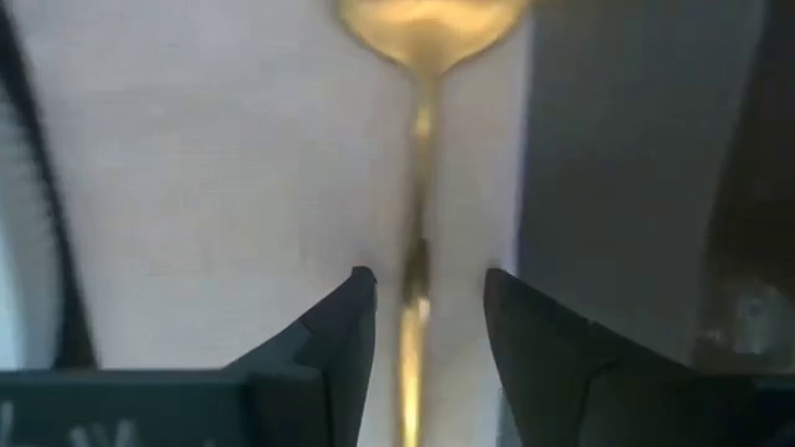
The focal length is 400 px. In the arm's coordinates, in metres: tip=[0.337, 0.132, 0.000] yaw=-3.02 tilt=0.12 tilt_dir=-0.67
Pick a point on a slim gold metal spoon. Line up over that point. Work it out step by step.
Slim gold metal spoon: at (420, 186)
Going straight down, the gripper lands at: (436, 291)
Error right in the image ≈ -0.005 m
Error up in the image ≈ 0.029 m
Image right, in the arm's axes = (cos(yaw), sin(yaw)) = (cos(-3.02), sin(-3.02)) = (-0.993, -0.121)
Image up, in the arm's axes = (-sin(yaw), cos(yaw)) = (0.121, -0.993)
Move = error right * image right + error up * image up = -0.005 * (-0.993, -0.121) + 0.029 * (0.121, -0.993) = (0.008, -0.028) m
Goal = tip + move = (0.337, 0.132) + (0.008, -0.028) = (0.345, 0.104) m
Distance to move = sqrt(0.008^2 + (-0.028)^2) = 0.029 m
Lined up already (within 0.02 m)? 0.029 >= 0.02, so no
